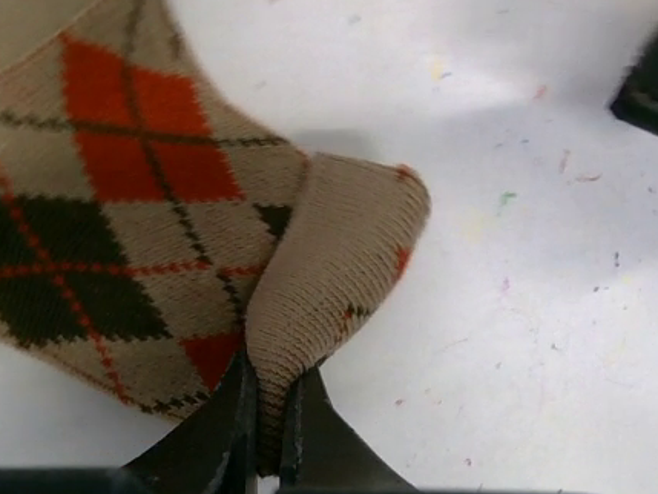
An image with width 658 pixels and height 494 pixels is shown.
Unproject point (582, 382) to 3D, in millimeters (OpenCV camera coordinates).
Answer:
(103, 55, 244)

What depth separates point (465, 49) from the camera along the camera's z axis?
19.6 cm

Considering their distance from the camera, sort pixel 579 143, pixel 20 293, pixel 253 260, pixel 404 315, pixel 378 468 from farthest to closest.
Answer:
pixel 579 143
pixel 404 315
pixel 253 260
pixel 20 293
pixel 378 468

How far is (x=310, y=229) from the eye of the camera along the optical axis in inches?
5.89

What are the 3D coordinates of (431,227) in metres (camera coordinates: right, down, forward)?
(0.033, -0.006, 0.195)

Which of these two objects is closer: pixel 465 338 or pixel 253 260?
pixel 253 260

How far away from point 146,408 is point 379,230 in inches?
2.89

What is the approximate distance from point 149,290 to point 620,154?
191 millimetres

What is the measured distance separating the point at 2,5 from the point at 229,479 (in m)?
0.108

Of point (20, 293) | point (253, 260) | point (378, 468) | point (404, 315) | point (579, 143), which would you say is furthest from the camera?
point (579, 143)

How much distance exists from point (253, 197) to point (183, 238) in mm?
21

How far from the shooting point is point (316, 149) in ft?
0.558

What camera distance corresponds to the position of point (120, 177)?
139 millimetres

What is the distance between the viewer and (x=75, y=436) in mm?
141

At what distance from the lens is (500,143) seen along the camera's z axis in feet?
0.680

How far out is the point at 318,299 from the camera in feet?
0.450

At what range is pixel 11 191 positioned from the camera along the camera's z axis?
0.127 m

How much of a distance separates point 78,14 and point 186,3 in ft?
0.088

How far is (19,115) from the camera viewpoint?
12.6cm

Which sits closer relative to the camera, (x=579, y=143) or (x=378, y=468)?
(x=378, y=468)

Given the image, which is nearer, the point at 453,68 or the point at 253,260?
the point at 253,260

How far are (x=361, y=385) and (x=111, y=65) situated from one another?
11.4cm

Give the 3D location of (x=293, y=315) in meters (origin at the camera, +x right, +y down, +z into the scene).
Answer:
(-0.008, 0.016, 0.135)
